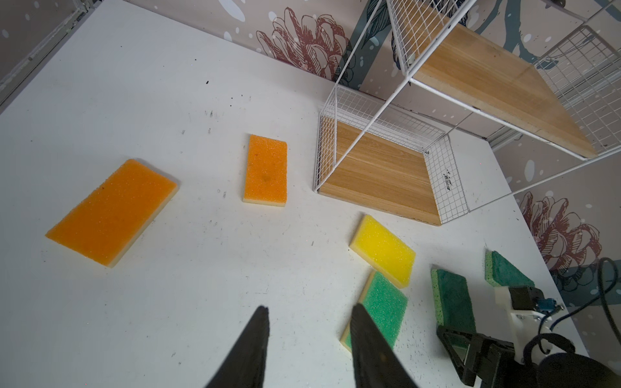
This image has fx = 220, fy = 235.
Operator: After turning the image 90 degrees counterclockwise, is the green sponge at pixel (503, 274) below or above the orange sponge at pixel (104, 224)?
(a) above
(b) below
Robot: a
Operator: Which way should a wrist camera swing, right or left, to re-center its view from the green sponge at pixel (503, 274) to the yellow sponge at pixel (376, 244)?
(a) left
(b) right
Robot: a
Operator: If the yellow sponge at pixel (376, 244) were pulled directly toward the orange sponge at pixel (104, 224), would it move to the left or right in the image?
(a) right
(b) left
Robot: b
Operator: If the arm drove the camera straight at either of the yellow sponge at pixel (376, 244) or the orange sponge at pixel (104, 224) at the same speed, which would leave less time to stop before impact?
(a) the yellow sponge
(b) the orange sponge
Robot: b
